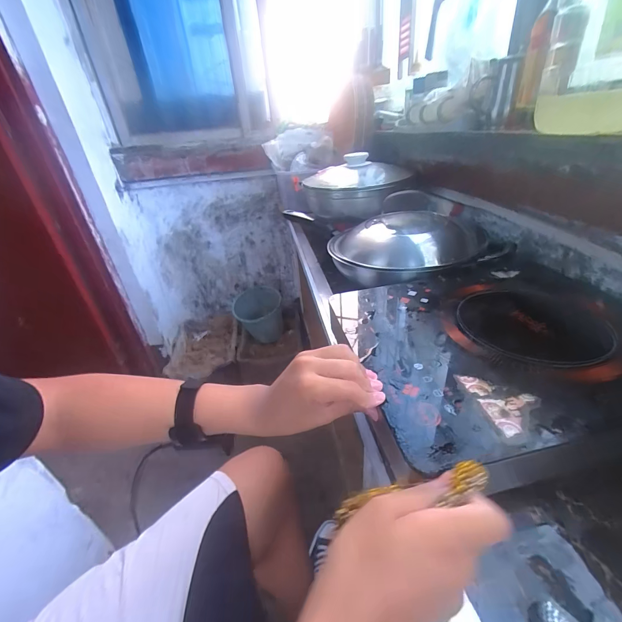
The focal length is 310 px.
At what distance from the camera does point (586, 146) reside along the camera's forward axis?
39.7 centimetres

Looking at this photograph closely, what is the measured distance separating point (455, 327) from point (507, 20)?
2.774 feet

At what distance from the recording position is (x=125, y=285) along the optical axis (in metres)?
1.38

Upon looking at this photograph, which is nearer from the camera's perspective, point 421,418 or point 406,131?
point 421,418

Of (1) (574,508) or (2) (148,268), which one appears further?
(2) (148,268)

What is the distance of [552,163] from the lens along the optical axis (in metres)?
0.47

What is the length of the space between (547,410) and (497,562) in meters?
0.14

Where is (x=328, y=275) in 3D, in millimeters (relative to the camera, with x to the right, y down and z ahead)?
(45, -92, 788)

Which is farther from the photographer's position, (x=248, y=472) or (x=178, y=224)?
(x=178, y=224)

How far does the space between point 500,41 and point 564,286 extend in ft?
2.34

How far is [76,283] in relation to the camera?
1.32 meters

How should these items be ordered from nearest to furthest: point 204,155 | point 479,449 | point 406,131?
1. point 479,449
2. point 406,131
3. point 204,155

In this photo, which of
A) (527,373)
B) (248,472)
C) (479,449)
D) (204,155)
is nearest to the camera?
(479,449)

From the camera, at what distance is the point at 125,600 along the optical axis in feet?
1.24

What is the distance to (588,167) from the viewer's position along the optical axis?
0.42 meters

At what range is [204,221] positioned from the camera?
1571 mm

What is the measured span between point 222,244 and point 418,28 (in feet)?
3.94

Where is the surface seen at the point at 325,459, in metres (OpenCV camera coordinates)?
(0.051, 0.527, 1.100)

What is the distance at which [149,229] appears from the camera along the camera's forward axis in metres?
1.60

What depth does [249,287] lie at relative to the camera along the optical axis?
1710 mm

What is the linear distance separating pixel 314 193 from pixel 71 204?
1011 mm

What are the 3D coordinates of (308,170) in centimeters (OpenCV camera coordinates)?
(-1.2, -52.0, 113.0)

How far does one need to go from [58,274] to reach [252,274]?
2.835 feet
